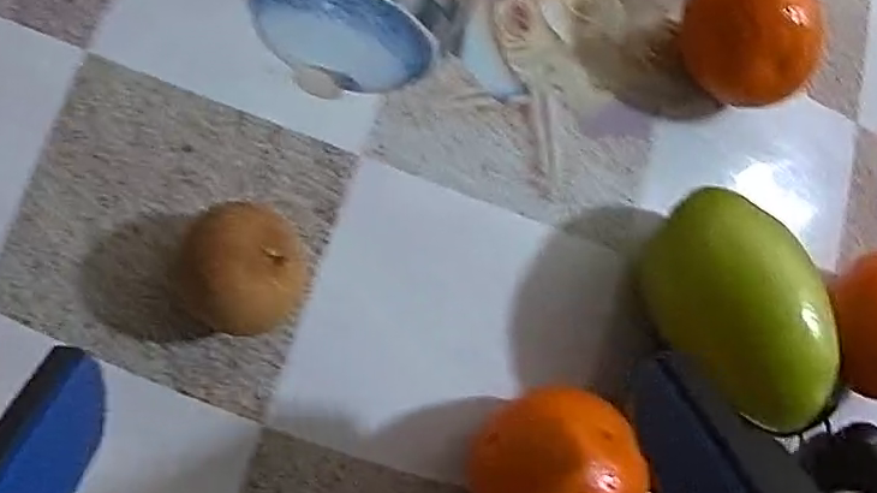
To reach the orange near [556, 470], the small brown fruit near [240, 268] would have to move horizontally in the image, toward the right.
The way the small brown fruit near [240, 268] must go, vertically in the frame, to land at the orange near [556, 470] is down.
